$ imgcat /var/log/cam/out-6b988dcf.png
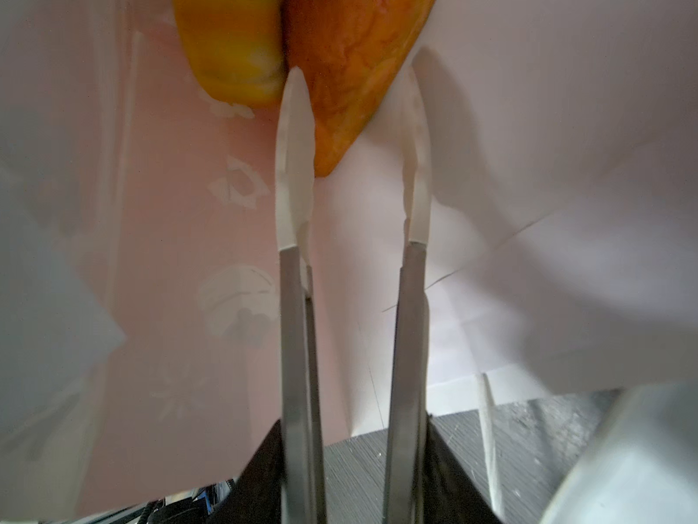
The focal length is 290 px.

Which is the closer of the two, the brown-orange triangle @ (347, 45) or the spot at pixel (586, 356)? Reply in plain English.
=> It looks like the spot at pixel (586, 356) is nearer.
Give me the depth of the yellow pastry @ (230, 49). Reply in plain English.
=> Maybe 0.134 m.
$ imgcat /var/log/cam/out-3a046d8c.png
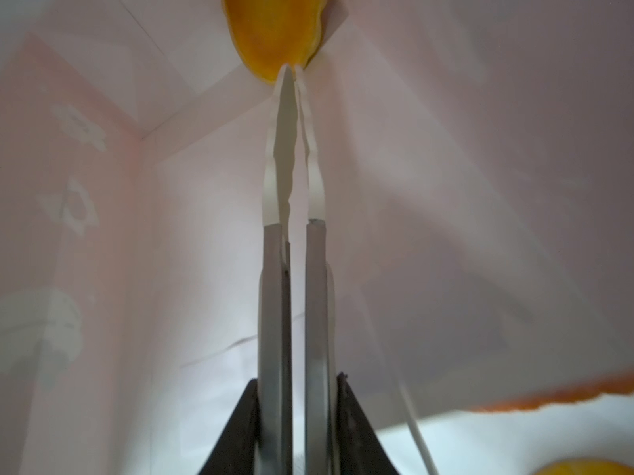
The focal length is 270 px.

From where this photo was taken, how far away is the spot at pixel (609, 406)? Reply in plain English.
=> Somewhere near 0.142 m.
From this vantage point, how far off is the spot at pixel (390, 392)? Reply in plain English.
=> I'd say 0.165 m.
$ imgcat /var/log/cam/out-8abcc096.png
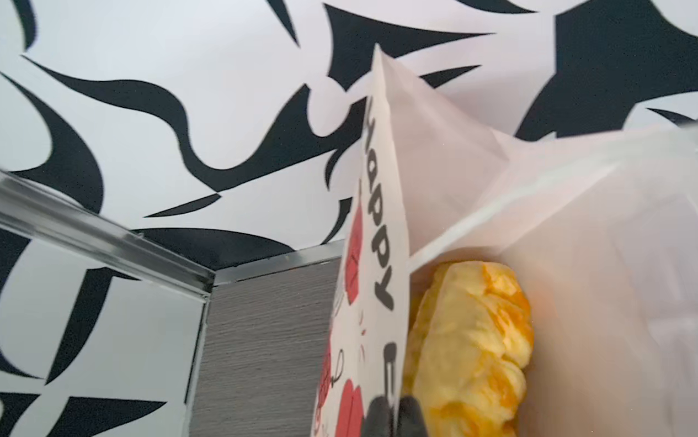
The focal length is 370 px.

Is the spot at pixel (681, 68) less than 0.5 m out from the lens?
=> yes
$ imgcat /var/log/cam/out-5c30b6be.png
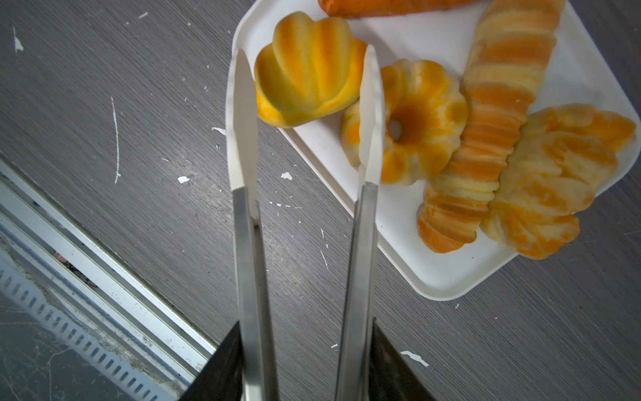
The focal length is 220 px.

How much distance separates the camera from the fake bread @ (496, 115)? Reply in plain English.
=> Looks like 0.167 m.
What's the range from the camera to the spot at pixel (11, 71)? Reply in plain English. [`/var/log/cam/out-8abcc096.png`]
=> I'd say 0.281 m.
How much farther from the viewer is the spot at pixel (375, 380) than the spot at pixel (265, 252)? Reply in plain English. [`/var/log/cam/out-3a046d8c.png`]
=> 0.076 m more distance.
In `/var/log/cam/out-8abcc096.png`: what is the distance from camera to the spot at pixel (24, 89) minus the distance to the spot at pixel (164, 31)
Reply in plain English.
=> It's 0.043 m farther away.
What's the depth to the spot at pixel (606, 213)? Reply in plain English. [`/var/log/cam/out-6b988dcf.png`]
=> The camera is 0.089 m from the spot at pixel (606, 213).
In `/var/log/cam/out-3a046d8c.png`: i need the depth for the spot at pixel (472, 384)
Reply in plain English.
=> It's 0.156 m away.
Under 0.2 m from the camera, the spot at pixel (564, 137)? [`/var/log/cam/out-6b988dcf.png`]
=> yes
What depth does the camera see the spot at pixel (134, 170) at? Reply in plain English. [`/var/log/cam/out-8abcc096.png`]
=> That's 0.369 m.
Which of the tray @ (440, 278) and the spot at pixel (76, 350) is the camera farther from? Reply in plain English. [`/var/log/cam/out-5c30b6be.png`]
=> The spot at pixel (76, 350), by depth.
